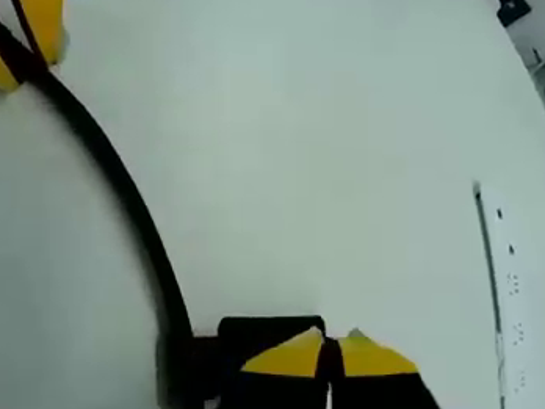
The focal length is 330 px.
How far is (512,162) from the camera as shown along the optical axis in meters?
0.307

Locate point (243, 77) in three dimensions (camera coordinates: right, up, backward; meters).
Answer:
(-0.015, 0.060, -0.151)

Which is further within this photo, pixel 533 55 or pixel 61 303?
pixel 533 55

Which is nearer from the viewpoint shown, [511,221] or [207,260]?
[207,260]

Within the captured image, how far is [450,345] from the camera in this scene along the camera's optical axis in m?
0.162

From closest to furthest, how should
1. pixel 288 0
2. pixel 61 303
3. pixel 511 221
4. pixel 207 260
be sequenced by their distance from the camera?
pixel 61 303
pixel 207 260
pixel 288 0
pixel 511 221

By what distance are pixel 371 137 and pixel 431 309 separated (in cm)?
10.6

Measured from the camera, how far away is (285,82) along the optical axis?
0.535 ft

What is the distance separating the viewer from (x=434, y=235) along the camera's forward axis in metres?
0.185

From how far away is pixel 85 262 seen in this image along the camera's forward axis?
3.76 inches

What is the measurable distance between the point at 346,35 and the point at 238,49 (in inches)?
3.87

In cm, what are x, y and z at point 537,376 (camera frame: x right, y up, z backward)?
(24.0, -17.5, -20.6)

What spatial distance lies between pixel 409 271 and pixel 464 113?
0.198 meters

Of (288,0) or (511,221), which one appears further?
(511,221)

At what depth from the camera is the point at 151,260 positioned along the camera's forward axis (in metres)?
0.107

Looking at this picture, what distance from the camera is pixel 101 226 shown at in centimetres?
10.2

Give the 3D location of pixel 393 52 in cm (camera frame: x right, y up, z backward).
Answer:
(9.7, 12.4, -23.6)

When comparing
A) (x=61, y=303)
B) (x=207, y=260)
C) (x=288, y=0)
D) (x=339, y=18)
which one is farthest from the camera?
(x=339, y=18)

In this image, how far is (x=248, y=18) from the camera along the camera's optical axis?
0.165 meters

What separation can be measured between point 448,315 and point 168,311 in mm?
156

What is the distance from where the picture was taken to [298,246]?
0.137m

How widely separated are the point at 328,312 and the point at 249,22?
0.508ft

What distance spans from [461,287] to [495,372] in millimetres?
80
